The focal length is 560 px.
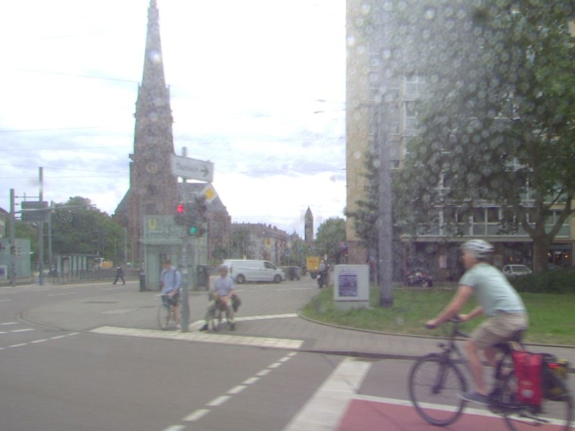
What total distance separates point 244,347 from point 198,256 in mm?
23402

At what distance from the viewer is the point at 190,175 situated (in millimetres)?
14791

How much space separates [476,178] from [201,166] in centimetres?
1840

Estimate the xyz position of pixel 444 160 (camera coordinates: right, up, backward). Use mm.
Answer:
(10396, 3544, -36286)

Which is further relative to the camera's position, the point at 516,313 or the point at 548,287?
the point at 548,287

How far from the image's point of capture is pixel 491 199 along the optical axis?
3744 cm

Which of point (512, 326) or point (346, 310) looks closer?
point (512, 326)

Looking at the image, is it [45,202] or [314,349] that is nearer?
[314,349]

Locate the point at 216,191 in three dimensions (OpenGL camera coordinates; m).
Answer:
(-1.82, 0.58, -15.54)

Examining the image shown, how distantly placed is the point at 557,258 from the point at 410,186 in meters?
20.7

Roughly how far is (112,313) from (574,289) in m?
21.2

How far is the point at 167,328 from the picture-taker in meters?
15.2

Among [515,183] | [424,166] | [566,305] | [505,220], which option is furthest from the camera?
[424,166]

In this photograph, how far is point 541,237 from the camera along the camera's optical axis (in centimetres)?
2995

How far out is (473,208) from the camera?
1455 inches

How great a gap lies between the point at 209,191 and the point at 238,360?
6.08 m

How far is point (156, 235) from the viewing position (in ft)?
113

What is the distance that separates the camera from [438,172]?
3656cm

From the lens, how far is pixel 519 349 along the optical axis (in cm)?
458

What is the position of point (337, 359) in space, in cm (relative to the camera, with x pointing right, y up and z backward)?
(91, -254, -1007)

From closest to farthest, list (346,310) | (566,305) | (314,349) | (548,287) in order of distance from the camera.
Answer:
(314,349) → (346,310) → (566,305) → (548,287)

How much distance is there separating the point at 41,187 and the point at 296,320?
128ft

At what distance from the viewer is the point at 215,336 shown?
44.7 ft
